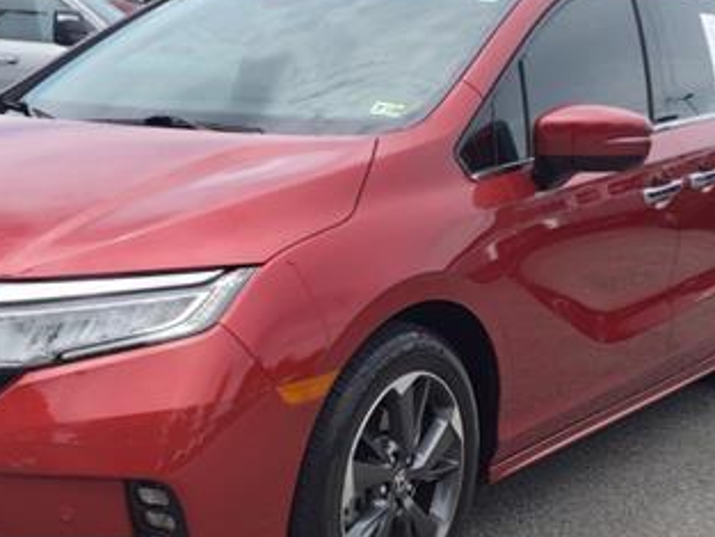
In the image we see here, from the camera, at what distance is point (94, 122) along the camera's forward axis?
3.06 metres

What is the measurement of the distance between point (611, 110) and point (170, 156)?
1.16 metres

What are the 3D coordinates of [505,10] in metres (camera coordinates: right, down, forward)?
(0.40, -0.71, 3.20)

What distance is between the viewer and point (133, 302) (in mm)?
2183

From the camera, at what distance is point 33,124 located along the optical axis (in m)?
3.04

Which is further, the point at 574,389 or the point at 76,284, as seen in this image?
the point at 574,389

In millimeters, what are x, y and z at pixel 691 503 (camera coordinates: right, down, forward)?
(1016, 722, 3652)

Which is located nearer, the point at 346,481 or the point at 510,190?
the point at 346,481

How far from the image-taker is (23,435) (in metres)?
2.11

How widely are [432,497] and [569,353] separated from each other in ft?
2.21

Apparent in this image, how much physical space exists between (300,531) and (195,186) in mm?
764

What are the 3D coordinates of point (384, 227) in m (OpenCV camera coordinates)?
(0.06, -0.09, 2.54)

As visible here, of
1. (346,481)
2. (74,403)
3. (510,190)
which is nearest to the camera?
(74,403)

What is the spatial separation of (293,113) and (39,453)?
1215 mm

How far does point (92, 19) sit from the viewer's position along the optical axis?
8915 millimetres

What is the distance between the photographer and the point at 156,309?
2.19 metres

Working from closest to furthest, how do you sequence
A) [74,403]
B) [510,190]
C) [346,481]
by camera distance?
[74,403] < [346,481] < [510,190]

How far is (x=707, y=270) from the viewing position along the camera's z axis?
13.2ft

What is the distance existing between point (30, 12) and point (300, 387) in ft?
24.1

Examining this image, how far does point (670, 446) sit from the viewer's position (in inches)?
165

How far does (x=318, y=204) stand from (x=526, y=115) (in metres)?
0.88

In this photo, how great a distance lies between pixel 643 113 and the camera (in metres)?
3.68

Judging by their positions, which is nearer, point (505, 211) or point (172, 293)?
point (172, 293)
